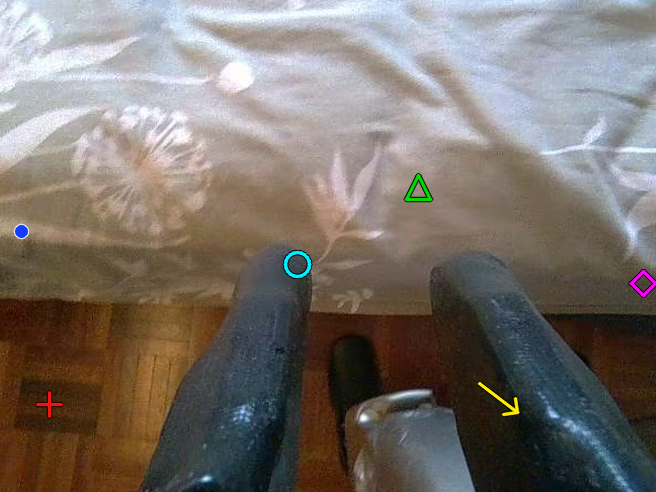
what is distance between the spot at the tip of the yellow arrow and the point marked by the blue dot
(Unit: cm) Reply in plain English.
roughly 34.3 centimetres
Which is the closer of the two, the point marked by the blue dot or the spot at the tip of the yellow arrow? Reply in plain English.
The nearer one is the spot at the tip of the yellow arrow.
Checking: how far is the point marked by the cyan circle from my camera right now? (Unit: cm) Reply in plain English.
Estimated at 9.4 centimetres.
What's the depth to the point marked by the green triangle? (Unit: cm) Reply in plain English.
That's 26.9 centimetres.
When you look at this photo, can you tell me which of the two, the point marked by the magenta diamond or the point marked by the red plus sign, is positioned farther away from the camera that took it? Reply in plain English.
It's the point marked by the red plus sign.
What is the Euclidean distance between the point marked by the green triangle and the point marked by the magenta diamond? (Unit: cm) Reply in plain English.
Around 16.2 centimetres.
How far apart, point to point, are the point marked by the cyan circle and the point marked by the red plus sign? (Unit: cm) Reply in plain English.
About 78.7 centimetres apart.
